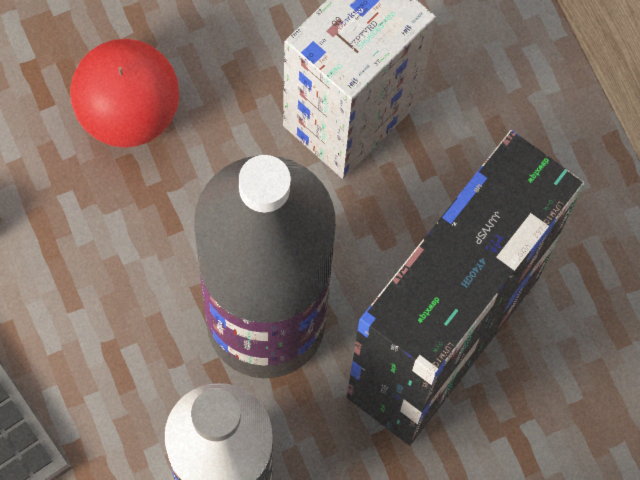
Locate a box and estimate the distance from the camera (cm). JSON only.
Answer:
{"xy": [459, 286], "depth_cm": 117.2}

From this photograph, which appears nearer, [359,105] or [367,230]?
[359,105]

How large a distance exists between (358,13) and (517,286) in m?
0.216

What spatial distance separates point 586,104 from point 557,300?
0.524 feet

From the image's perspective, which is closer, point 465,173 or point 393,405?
point 393,405

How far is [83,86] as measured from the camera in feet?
4.499

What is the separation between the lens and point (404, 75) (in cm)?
134.0

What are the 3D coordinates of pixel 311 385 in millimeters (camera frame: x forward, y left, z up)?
(1373, 6, -106)

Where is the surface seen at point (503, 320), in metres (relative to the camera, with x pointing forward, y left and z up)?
(1.361, -0.133, -0.058)

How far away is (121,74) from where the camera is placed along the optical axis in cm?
136.3

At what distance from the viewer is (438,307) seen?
45.95 inches

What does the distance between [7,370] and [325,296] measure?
10.05 inches

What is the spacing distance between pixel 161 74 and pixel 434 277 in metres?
0.312

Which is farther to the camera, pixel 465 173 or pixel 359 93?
pixel 465 173

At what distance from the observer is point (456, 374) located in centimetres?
130.4

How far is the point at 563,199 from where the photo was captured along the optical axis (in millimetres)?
1191

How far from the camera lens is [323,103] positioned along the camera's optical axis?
1.320 metres

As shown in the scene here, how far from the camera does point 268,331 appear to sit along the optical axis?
1248 millimetres
